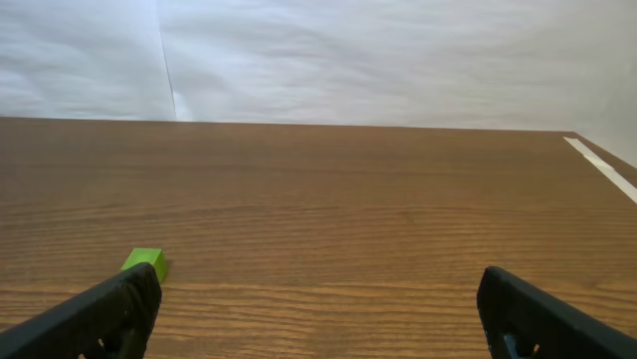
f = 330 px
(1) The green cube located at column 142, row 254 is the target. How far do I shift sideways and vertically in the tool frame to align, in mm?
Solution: 167 mm left, 130 mm down.
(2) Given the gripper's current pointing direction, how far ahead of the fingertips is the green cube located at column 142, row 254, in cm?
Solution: 16.0 cm.
